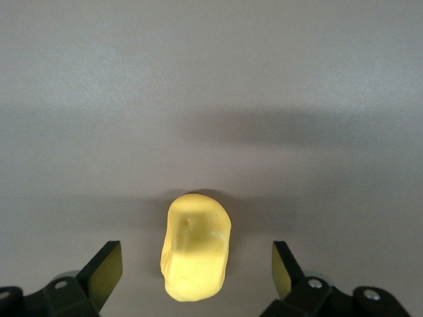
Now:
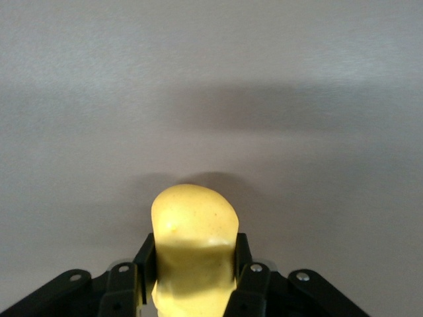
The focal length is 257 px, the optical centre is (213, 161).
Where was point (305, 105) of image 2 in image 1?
[304, 137]
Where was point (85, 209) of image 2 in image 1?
[132, 213]
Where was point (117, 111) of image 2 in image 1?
[164, 138]
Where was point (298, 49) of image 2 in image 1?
[300, 97]
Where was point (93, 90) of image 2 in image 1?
[147, 123]
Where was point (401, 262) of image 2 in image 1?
[382, 263]
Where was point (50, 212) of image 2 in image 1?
[105, 214]
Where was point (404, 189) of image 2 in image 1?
[383, 204]
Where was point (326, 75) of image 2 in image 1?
[320, 116]
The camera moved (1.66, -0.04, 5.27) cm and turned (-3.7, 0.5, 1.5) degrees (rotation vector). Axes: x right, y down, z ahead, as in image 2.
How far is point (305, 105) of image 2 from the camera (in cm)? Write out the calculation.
Same point in image 1: (304, 137)
Lens distortion: small
Corrected for the turn = (304, 137) rotated by (3.7, -0.5, -1.5) degrees = (301, 118)
Disparity in y = 118 - 105 = 13 px
Pixels from centre = 118 - 161 = -43 px
Depth = (focal length * move down - pixels from centre * move ahead) / disparity = (257 * (-0.04) - (-43) * 5.27) / 13 = (-10.28 - (-226.61)) / 13 = 216.33 / 13 = 16.6 cm
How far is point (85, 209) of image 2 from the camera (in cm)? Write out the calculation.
Same point in image 1: (132, 213)
Lens distortion: small
Corrected for the turn = (132, 213) rotated by (3.7, -0.5, -1.5) degrees = (132, 198)
Disparity in x = 132 - 85 = 47 px
Pixels from centre = 132 - 213 = -81 px
Depth = (focal length * move right - pixels from centre * move ahead) / disparity = (257 * 1.66 - (-81) * 5.27) / 47 = (426.62 - (-426.87)) / 47 = 853.49 / 47 = 18.2 cm
